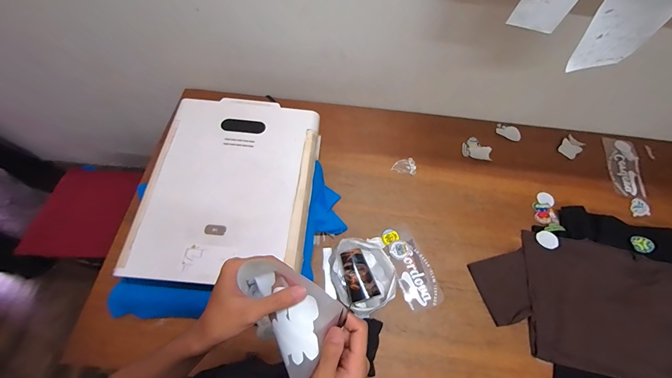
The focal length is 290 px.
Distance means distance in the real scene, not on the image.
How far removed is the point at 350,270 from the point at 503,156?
69.6 centimetres

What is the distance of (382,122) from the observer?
109.6cm

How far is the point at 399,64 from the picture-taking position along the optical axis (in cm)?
101.5

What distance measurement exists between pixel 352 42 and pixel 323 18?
4.87 inches

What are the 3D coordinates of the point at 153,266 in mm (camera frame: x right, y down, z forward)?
(-402, 171, 632)

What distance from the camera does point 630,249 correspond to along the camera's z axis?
0.854 metres

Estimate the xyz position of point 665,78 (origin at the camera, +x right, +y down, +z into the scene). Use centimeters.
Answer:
(104.8, -35.1, 91.3)

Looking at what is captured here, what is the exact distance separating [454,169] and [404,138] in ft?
0.670

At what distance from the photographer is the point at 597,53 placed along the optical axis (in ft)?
1.627

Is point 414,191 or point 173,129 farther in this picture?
point 414,191

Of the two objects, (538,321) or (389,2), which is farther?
(389,2)

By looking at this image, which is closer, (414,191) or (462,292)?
(462,292)

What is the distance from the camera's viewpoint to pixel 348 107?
3.721ft

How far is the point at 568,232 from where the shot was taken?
0.873m

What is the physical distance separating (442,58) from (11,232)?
225.1 centimetres

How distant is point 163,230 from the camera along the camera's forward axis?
66.7 cm

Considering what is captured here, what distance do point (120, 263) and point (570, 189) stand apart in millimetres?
1338

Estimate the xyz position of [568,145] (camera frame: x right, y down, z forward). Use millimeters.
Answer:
(852, -159, 1052)

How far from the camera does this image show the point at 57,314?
1.383 meters

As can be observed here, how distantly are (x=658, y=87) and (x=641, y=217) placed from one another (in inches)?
16.87

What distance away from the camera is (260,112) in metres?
0.828
